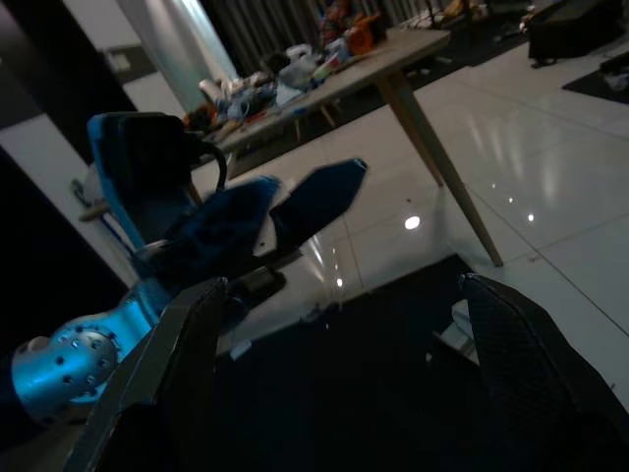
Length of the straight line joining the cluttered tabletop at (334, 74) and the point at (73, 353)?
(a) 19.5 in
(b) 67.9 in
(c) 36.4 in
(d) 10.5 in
c
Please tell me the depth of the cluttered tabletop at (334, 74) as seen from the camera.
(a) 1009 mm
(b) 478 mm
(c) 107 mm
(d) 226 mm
a
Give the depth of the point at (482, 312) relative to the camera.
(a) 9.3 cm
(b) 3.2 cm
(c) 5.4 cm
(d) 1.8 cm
a
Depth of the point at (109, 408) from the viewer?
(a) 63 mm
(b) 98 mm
a
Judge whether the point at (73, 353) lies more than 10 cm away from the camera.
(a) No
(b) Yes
b
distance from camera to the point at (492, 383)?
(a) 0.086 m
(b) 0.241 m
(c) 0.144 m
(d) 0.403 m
a
